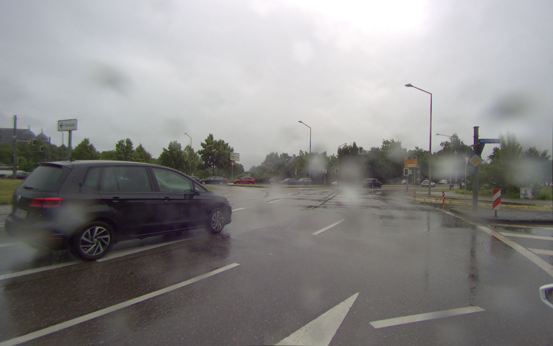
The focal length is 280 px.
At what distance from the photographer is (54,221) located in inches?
167

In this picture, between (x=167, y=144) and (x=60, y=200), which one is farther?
(x=167, y=144)

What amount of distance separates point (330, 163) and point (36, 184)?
225 feet

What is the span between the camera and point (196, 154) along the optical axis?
72.4 meters

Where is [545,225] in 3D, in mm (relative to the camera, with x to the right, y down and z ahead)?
(8991, 1619, 9560)

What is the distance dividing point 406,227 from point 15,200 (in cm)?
4038

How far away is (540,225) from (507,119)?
5.01 m

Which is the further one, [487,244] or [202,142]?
[202,142]

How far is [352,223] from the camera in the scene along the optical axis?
28.6 ft

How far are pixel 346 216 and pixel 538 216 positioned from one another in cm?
678

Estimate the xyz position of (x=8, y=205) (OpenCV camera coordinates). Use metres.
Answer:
(-3.52, 0.38, 3.70)

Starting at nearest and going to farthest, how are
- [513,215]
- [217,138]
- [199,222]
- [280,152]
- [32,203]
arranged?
[32,203], [199,222], [513,215], [280,152], [217,138]

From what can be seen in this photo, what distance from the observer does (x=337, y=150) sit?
253 ft

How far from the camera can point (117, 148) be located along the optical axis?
60.4 m

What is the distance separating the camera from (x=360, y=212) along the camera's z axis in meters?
11.3

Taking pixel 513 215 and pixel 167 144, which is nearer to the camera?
pixel 513 215

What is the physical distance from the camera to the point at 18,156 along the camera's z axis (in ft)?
129

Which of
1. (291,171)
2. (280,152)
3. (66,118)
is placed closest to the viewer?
(66,118)

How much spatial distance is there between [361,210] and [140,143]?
237 ft

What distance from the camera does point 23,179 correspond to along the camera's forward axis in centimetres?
389

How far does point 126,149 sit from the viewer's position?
62840mm

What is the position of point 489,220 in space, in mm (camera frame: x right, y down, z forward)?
(7608, 1566, 10213)

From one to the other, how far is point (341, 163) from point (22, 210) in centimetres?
7612
